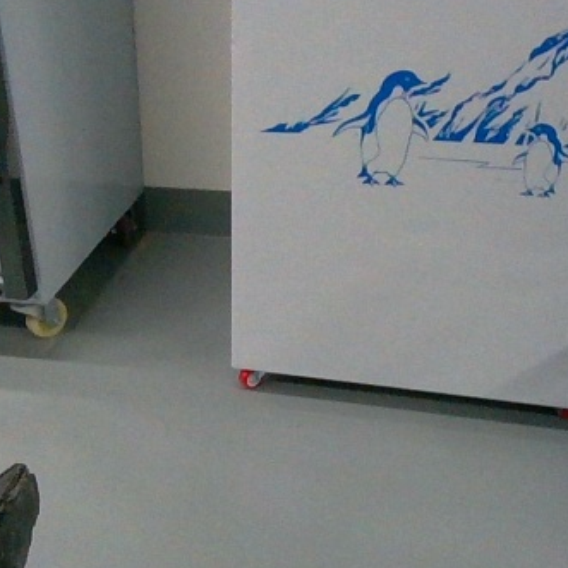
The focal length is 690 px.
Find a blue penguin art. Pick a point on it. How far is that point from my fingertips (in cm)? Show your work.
Where the fingertips would meet: at (306, 496), depth ≈ 10.2 cm
Blue penguin art: at (543, 157), depth ≈ 72.0 cm
Ahead = object depth - fingertip depth = 72.0 - 10.2 = 61.8 cm
Right of the fingertips ≈ 30.4 cm
Down from the fingertips ≈ -22.7 cm
Distance = sqrt(ahead^2 + right^2 + down^2) = sqrt(61.8^2 + 30.4^2 + (-22.7)^2) = 72.5 cm
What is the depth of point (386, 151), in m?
0.753
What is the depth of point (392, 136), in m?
0.744
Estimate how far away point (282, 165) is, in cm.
79.3
